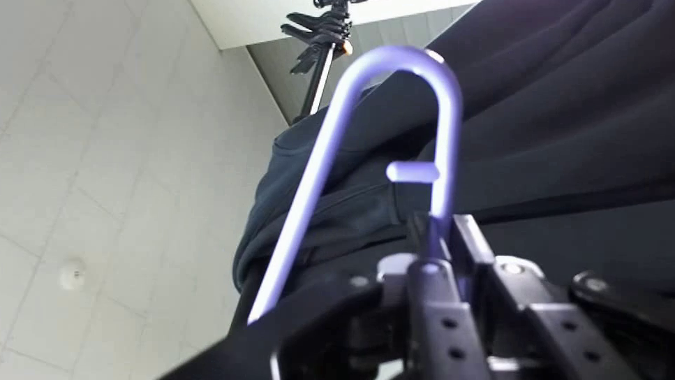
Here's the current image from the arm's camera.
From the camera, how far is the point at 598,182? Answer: It's 1.2 ft away.
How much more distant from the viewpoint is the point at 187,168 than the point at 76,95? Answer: Approximately 1.9 ft.
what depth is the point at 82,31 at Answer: Estimated at 6.3 ft.
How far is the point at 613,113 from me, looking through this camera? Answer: The camera is 1.2 ft from the point at 613,113.
